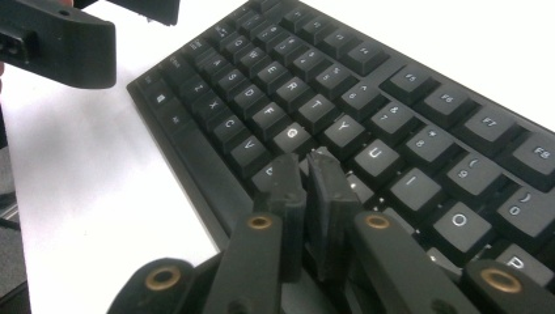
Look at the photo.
Tell me if the black keyboard seen at (x=393, y=98) is nearer to the camera than 8.4 centimeters.
=> No.
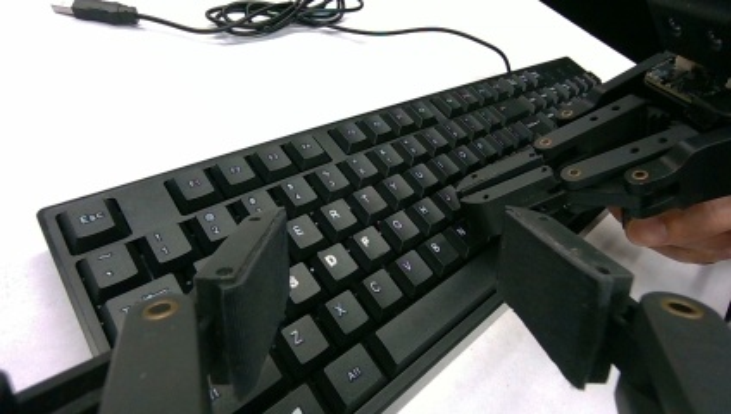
Tell me if the point at (x=659, y=176) is nearer to the camera than 9.9 centimeters.
=> No.
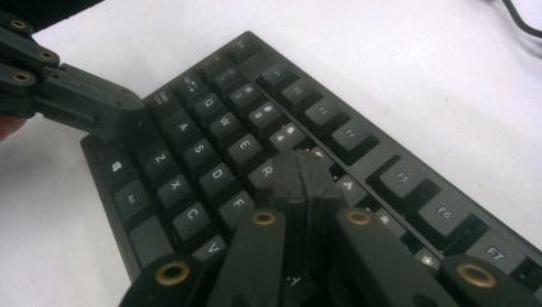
Tell me if the point at (x=405, y=127) is nearer to the camera than 34 centimeters.
=> Yes.
